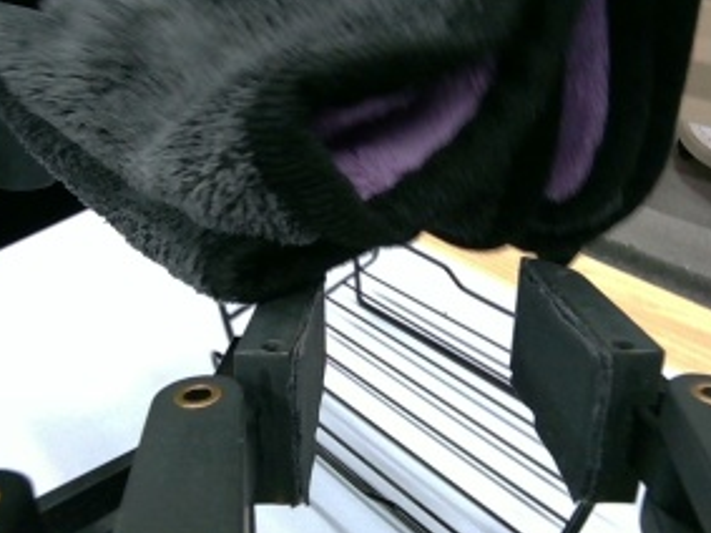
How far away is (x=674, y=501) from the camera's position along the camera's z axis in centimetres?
6.6

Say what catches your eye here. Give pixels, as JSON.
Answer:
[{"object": "towel", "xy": [257, 104]}]

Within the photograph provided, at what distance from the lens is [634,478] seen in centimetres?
7.5

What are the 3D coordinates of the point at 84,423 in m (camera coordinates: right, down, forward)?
(-0.164, 0.095, 0.335)

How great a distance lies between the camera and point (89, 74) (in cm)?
11.7

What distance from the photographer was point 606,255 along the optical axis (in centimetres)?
135.2

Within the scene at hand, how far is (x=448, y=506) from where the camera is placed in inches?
11.14

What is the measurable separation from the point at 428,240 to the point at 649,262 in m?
1.091

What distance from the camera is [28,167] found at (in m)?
0.160

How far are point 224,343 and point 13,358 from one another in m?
0.144

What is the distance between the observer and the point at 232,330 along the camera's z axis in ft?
1.242

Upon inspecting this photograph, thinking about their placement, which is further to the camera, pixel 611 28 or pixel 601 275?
pixel 601 275

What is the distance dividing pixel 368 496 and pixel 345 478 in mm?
16

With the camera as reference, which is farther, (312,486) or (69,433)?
(69,433)

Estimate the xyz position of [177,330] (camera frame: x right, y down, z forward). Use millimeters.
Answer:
(-126, 45, 391)

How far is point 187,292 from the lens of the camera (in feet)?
1.376

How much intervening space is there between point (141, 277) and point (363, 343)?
0.190 metres

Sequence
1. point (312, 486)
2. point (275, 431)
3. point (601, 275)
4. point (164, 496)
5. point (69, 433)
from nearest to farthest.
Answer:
point (164, 496), point (275, 431), point (312, 486), point (69, 433), point (601, 275)
